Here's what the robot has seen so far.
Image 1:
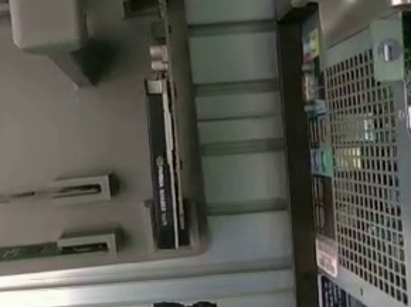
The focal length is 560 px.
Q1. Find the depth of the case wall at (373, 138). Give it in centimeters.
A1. 25.9

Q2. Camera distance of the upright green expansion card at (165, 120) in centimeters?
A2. 28.8

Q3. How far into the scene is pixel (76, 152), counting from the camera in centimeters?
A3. 35.4

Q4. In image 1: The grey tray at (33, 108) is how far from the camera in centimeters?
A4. 35.1

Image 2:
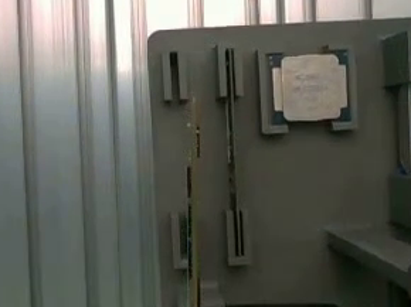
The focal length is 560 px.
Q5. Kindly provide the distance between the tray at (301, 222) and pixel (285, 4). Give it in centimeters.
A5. 15.1

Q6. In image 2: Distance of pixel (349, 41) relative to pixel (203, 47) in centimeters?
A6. 10.0

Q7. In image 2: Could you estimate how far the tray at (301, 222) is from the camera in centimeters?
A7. 39.0

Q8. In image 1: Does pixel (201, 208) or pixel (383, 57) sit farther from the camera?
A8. pixel (201, 208)

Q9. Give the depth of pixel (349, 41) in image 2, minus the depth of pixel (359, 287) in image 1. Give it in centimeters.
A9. 9.9

